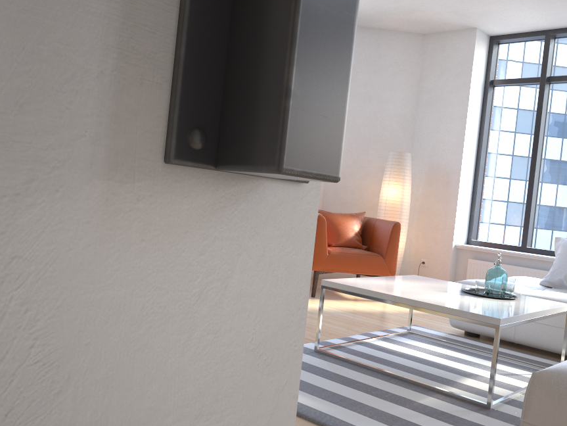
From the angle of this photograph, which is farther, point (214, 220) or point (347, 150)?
point (347, 150)

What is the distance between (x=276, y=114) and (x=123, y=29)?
0.29 ft

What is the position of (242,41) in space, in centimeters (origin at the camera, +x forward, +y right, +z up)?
(33, -2, 10)

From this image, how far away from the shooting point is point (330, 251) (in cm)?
554

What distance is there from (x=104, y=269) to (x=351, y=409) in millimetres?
2430

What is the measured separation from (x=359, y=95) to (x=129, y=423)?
6748 millimetres

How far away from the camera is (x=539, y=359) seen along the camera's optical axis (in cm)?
389

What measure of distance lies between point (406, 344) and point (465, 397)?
1073mm

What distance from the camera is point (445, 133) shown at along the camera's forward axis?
21.6 ft

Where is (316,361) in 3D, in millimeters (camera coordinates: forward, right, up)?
(3256, 184, -831)

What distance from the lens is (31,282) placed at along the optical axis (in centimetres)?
27

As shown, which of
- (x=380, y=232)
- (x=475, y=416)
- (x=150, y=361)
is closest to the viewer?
(x=150, y=361)

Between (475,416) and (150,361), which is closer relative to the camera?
(150,361)

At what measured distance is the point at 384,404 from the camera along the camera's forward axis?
8.75 ft

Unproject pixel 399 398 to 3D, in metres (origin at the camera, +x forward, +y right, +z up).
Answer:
(2.77, 0.55, -0.88)

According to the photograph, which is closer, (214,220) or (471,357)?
(214,220)

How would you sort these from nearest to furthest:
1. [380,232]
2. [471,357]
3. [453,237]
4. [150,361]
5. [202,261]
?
[150,361], [202,261], [471,357], [380,232], [453,237]

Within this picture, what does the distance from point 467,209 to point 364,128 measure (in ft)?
4.92

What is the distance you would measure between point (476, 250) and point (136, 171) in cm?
643

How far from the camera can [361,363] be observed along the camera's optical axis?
3262 mm

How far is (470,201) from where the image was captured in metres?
6.68

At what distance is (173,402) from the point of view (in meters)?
0.34

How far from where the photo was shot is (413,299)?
3064mm
